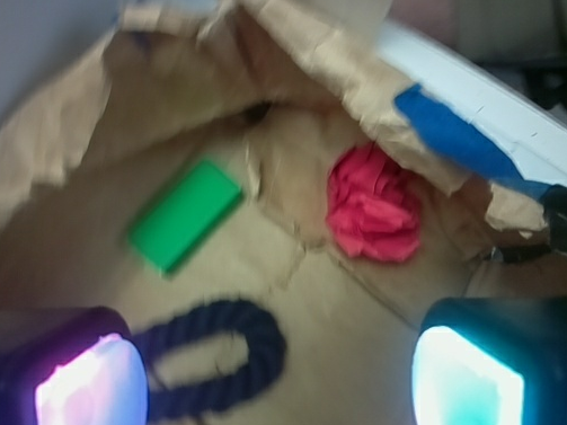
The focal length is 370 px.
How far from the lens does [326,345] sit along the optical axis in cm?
19.5

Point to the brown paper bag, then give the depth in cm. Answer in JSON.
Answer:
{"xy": [60, 142], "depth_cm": 12.0}

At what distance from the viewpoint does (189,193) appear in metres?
0.202

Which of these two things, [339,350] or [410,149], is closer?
[410,149]

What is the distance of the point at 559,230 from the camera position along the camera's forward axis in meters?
0.103

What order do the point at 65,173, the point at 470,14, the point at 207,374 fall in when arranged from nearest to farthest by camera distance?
1. the point at 65,173
2. the point at 207,374
3. the point at 470,14

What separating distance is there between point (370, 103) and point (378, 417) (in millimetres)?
154

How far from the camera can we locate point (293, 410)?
7.30 inches

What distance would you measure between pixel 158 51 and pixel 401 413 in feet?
0.654

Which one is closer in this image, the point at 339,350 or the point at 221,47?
the point at 221,47

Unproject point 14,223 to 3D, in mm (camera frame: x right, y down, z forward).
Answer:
(-93, 4, 121)

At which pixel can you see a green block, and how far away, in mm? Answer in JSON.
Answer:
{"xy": [185, 215], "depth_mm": 199}

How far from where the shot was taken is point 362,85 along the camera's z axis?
0.122m

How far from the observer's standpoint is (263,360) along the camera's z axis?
0.596 ft

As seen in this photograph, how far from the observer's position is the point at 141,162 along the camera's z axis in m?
0.200

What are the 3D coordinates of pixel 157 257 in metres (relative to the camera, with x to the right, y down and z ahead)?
(-0.066, 0.024, 0.191)

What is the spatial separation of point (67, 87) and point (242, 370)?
0.486ft

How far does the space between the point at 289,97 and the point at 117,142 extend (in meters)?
0.086

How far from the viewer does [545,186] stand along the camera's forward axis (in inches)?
4.09

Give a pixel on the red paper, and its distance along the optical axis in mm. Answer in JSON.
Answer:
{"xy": [375, 204], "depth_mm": 179}
